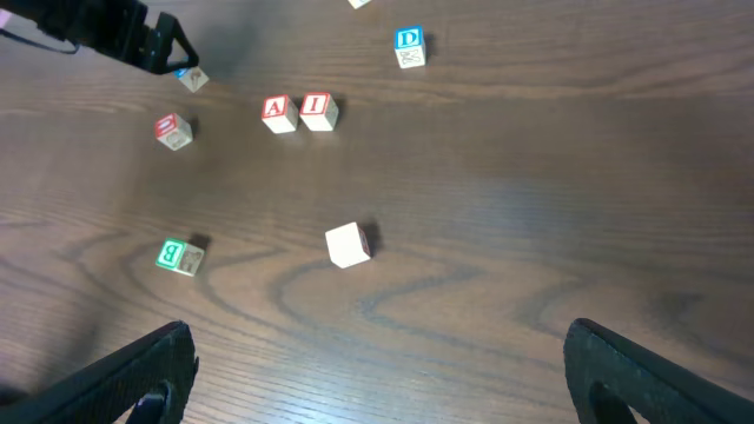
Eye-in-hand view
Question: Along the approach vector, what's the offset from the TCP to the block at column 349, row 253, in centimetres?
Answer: Approximately 22.7 cm.

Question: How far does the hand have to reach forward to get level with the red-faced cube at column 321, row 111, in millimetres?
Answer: Around 349 mm forward.

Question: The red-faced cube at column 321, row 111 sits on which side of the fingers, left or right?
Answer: Left.

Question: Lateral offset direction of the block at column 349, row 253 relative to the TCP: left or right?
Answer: I'd say left.

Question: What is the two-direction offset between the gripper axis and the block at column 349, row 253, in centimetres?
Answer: Move 2.3 cm left and 10.9 cm down.

